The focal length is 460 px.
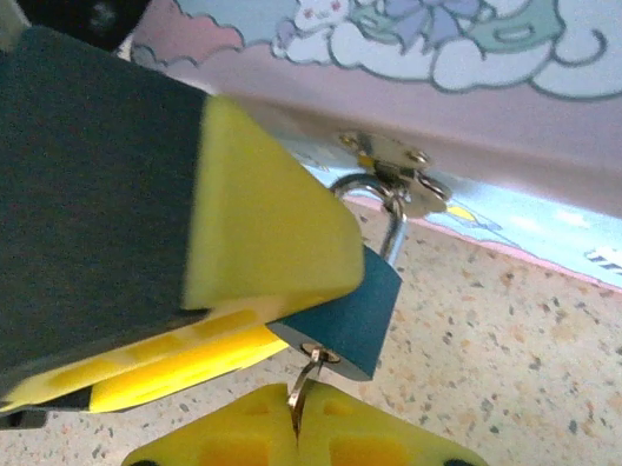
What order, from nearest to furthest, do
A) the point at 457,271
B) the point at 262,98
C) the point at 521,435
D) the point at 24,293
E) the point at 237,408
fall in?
the point at 24,293 → the point at 237,408 → the point at 262,98 → the point at 521,435 → the point at 457,271

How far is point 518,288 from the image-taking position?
0.14 m

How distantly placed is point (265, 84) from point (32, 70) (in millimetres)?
47

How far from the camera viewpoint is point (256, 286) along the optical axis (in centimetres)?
6.6

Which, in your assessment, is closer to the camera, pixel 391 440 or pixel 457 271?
pixel 391 440

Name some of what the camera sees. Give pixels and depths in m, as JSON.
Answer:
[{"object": "key", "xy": [305, 380], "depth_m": 0.090}, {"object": "padlock", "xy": [352, 317], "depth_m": 0.086}]

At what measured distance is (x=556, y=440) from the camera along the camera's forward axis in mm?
120

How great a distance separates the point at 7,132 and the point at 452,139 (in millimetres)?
68

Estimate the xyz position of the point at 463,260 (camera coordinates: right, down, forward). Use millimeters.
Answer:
(47, 9, 146)

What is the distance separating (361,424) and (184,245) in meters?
0.04

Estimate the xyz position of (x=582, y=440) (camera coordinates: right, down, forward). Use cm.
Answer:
(6.9, 5.3, 11.8)

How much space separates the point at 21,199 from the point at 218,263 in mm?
28

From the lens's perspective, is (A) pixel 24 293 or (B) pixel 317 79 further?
(B) pixel 317 79

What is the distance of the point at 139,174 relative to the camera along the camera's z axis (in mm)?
64

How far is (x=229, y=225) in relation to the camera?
0.07 meters

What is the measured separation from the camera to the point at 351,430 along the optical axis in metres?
0.07

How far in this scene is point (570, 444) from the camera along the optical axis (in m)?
0.12

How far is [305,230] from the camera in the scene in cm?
7.6
